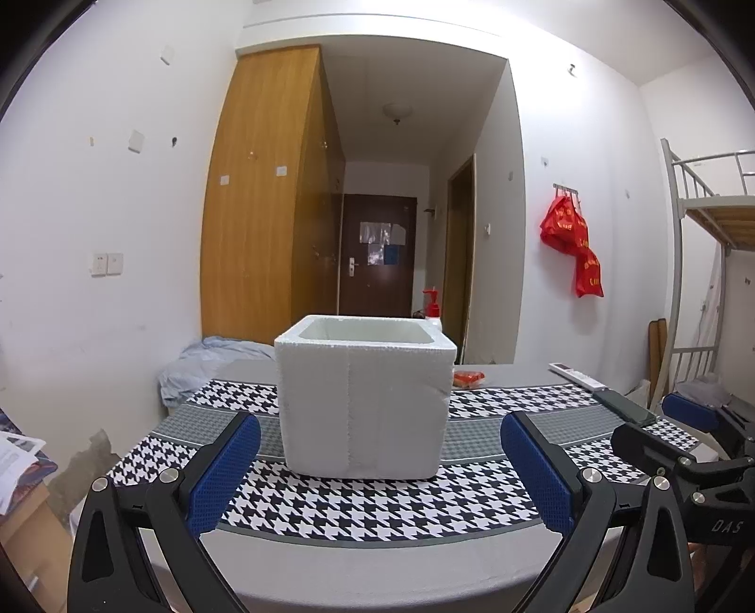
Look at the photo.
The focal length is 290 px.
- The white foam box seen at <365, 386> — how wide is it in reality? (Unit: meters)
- 0.172m
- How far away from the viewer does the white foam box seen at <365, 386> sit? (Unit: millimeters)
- 274mm
